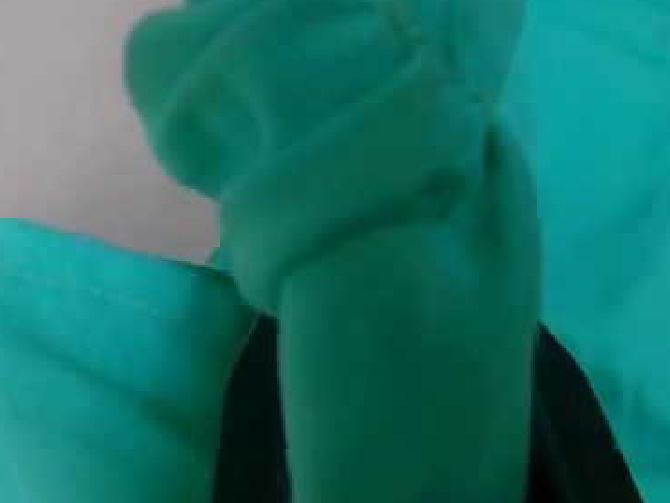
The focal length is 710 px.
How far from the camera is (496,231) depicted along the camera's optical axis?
2.61 inches

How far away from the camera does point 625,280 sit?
0.175 metres

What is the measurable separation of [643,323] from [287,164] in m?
0.138

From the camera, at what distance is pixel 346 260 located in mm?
61

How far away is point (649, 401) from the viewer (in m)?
0.167

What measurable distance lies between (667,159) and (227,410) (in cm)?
15.4

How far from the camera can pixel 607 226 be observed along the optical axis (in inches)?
7.03

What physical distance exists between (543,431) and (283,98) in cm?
3.9

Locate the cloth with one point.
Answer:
(398, 300)

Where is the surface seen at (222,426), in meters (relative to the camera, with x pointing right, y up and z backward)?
(-0.011, -0.016, -0.067)

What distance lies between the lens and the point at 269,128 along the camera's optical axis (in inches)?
2.44

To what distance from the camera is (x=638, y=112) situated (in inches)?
7.37

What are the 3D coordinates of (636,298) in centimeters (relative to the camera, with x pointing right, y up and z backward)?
(7.2, -1.1, -17.3)

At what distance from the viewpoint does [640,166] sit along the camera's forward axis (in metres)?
0.182
